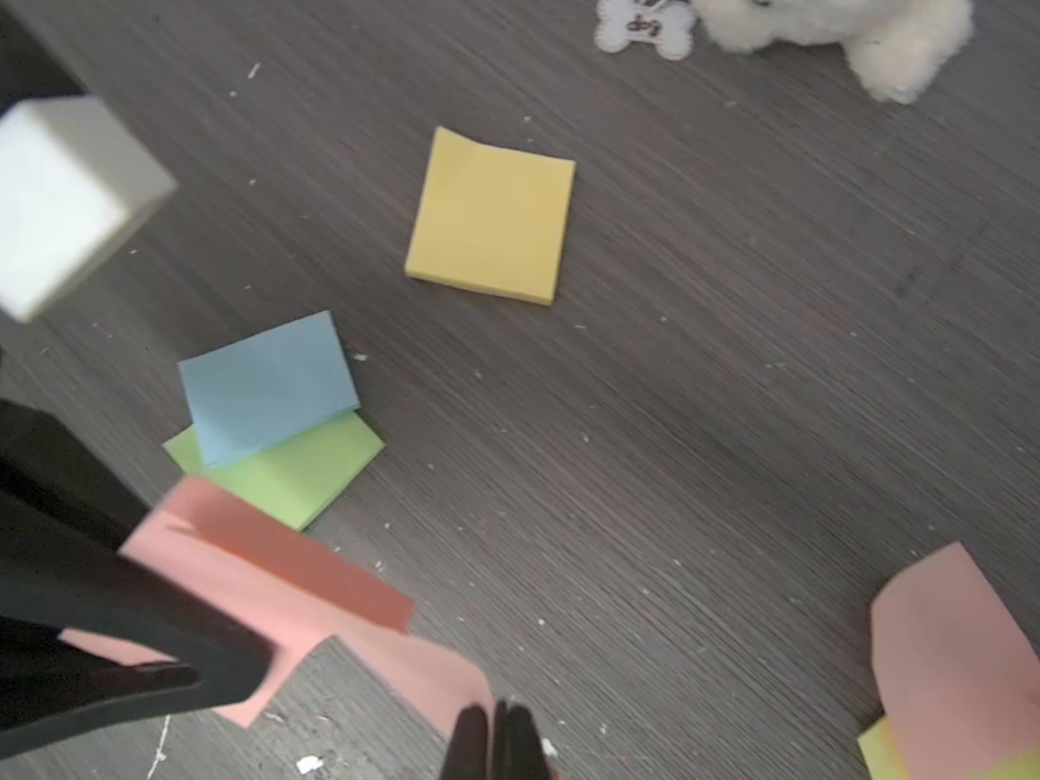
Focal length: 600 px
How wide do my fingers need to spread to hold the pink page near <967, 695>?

2.6 inches

